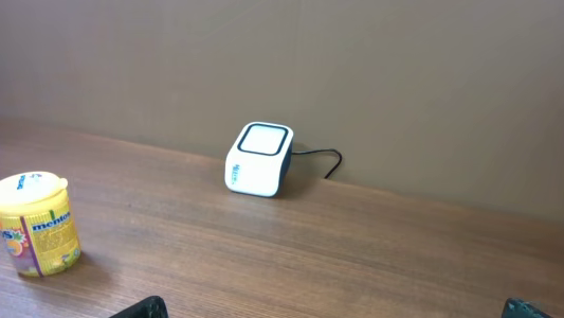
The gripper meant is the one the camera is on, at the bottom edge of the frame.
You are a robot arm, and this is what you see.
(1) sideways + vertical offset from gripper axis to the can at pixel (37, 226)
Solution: It's 28.0 centimetres to the left and 9.4 centimetres down in the gripper's frame.
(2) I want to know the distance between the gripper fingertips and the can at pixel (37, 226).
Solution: I'd put it at 35.7 centimetres.
